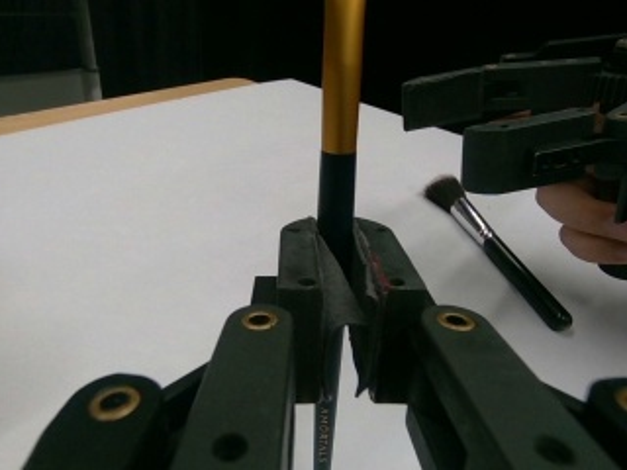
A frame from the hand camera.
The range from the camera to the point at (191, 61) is 87.2 in.
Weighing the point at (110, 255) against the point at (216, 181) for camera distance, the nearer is the point at (110, 255).
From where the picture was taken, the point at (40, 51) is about 55.9 in away.
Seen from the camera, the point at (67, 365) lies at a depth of 6.8 in.
